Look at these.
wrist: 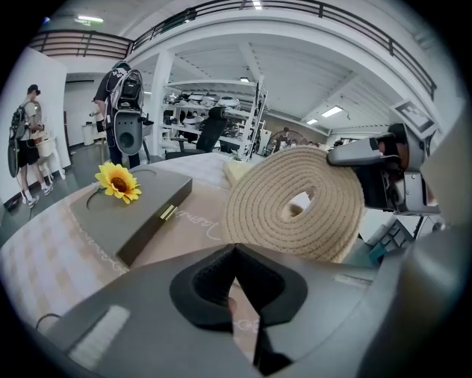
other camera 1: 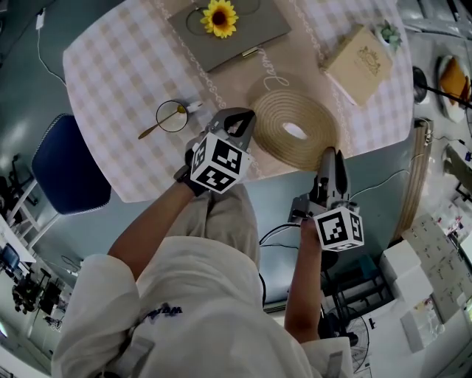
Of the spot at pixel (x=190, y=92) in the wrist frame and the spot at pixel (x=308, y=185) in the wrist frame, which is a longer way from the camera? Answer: The spot at pixel (x=190, y=92) in the wrist frame
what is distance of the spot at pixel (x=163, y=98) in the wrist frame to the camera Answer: Approximately 1.68m
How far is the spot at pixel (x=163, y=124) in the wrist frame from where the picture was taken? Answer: Approximately 1.97m
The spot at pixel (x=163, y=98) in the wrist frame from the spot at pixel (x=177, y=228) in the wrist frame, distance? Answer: Approximately 2.77m
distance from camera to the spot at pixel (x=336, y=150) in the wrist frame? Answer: Approximately 0.13m
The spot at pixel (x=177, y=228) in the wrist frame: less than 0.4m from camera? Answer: Yes
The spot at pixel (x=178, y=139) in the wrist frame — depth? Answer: Approximately 1.37m
